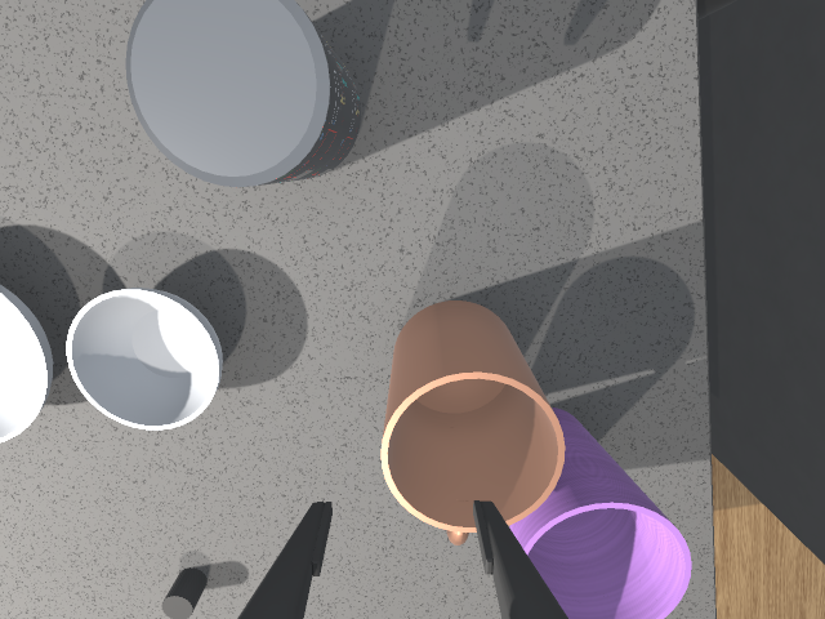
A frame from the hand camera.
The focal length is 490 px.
Is the can on the gripper's right or left side?
left
Is the bowl @ x=145, y=357 on the gripper's right or left side?
left
Is the mug @ x=467, y=421 on the gripper's right or left side?
right
Is the cap on the gripper's right or left side?
left
